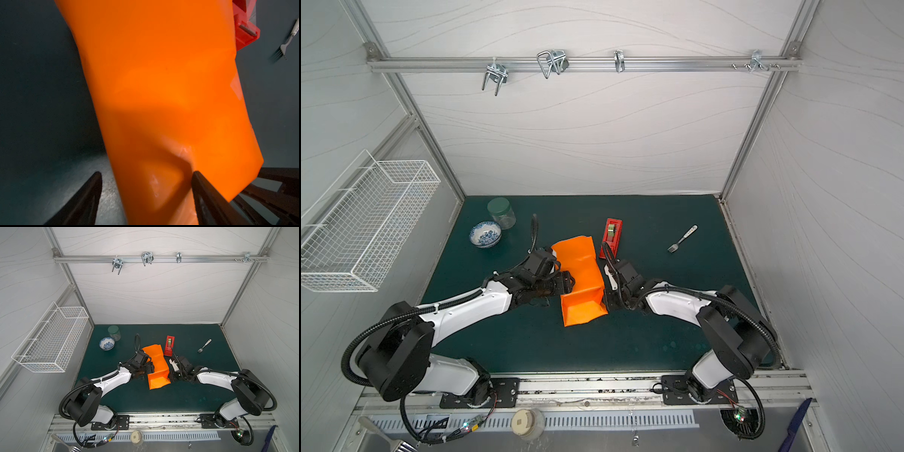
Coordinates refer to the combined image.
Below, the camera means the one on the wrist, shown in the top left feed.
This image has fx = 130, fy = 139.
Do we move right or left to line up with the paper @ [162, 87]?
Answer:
right
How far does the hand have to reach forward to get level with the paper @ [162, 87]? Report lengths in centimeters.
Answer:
1.4 cm
